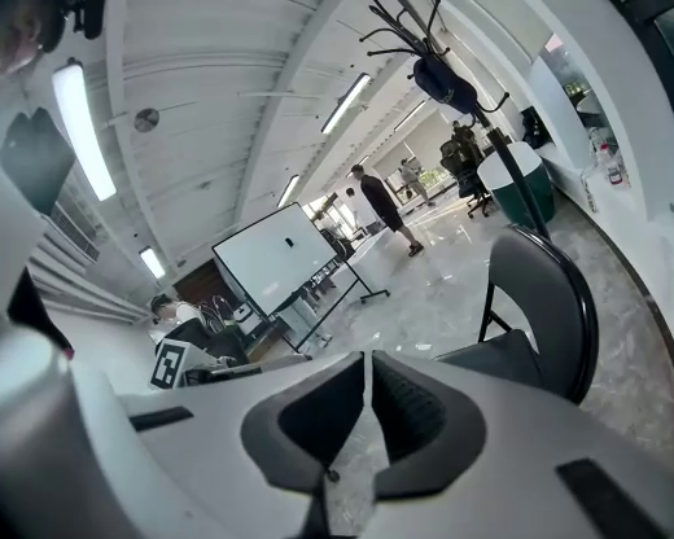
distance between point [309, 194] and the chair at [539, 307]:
5.5 meters
